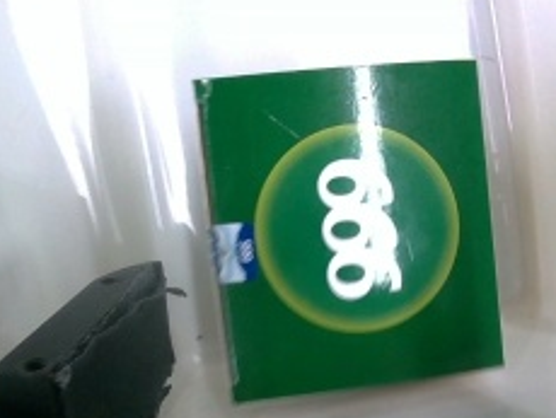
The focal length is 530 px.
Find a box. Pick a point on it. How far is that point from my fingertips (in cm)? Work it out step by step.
Where the fingertips would meet: at (376, 291), depth ≈ 11.2 cm
Box: at (344, 151), depth ≈ 14.1 cm
Ahead = object depth - fingertip depth = 14.1 - 11.2 = 2.9 cm
Right of the fingertips ≈ -0.6 cm
Down from the fingertips ≈ -3.6 cm
Total distance = √(ahead² + right² + down²) = √(2.9² + (-0.6)² + (-3.6)²) = 4.7 cm
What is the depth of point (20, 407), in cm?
6.4
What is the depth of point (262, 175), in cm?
13.9
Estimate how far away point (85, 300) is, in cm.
8.2
